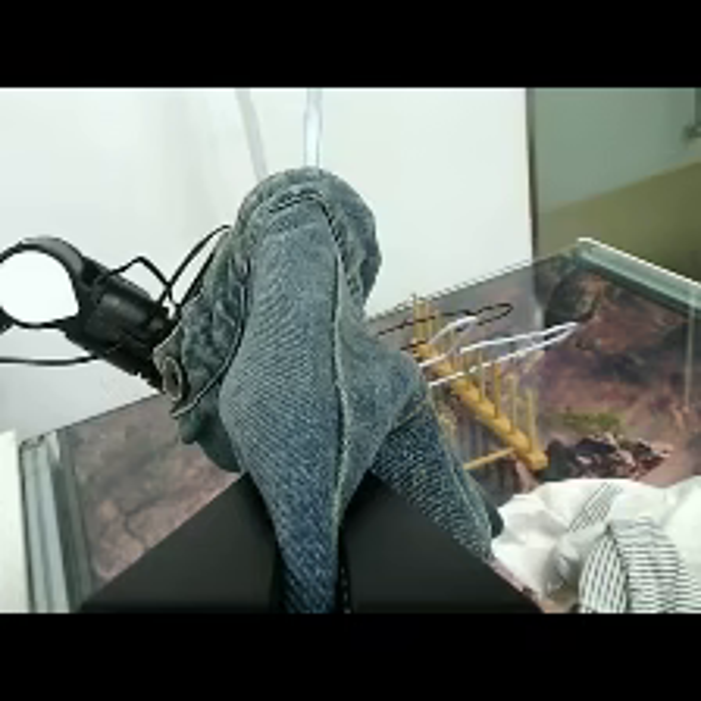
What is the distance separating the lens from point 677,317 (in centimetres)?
104.8

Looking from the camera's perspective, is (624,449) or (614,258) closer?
(624,449)

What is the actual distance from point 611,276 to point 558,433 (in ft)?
1.522

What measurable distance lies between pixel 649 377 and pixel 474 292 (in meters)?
0.378

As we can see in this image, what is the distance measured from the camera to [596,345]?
1.020 meters

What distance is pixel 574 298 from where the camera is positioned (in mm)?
1159

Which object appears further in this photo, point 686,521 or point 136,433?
point 136,433

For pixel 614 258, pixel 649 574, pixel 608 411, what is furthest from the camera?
pixel 614 258

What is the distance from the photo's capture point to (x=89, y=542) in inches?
33.57

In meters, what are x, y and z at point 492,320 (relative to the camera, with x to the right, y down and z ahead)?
(0.298, -0.108, 1.137)

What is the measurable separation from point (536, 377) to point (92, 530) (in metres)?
0.613

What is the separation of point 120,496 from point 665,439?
25.87 inches

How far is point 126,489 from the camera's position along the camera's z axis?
3.041ft

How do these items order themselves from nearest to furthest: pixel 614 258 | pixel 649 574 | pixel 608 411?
pixel 649 574 < pixel 608 411 < pixel 614 258

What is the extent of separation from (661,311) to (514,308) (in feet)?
0.699

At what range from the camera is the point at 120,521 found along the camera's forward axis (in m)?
0.874

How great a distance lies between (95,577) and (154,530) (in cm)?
8.4

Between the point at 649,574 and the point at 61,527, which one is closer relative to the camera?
the point at 649,574

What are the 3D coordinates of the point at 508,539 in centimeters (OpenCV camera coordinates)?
(21.3, 15.8, 75.0)

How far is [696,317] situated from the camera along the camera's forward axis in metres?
1.038

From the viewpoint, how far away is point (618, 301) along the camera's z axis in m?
1.121

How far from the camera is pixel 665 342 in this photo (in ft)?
3.263

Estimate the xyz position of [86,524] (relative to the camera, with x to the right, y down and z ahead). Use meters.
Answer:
(-0.269, 0.166, 0.882)
